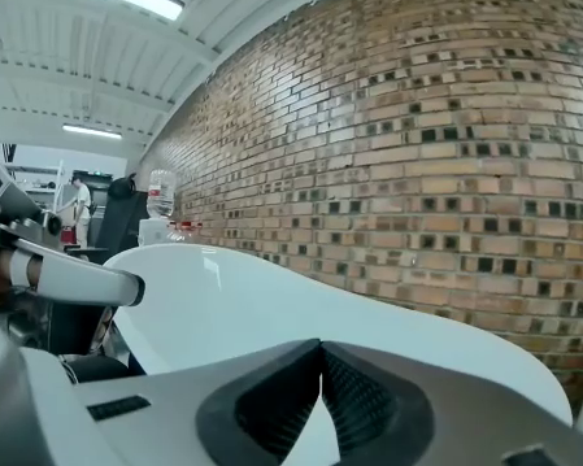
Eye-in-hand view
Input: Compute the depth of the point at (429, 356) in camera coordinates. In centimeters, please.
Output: 42.7 cm.
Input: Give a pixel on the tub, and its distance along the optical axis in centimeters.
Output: (294, 294), 79.2 cm
